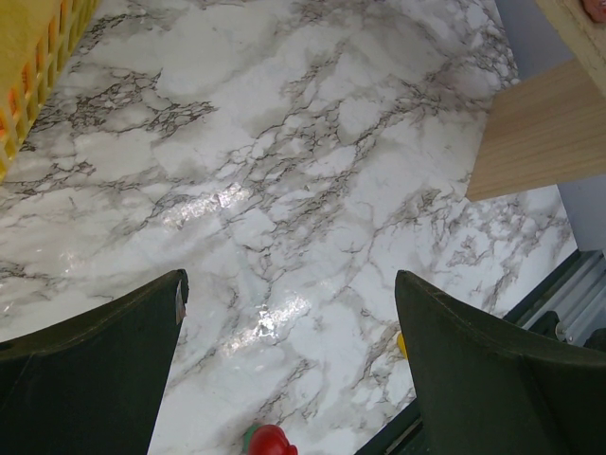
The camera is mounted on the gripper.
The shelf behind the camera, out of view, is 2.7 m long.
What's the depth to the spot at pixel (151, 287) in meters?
0.121 metres.
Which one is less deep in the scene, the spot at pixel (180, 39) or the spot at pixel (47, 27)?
The spot at pixel (47, 27).
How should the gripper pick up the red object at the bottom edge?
Centre it between the fingers and close gently
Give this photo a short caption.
Gripper above a marble-patterned surface
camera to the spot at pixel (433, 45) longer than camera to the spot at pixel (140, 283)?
Yes.
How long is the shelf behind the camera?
2.7 m
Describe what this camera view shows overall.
The camera looks down on a white surface with grey marble veining, with two dark gripper fingers at the bottom corners. A yellow slatted container is at the upper left and a pale wooden structure is at the upper right. A shiny red object with a bit of green sits at the bottom edge, and a small yellow item is partly hidden by the right finger.
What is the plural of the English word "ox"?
Oxen
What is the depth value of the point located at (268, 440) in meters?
0.298 metres.
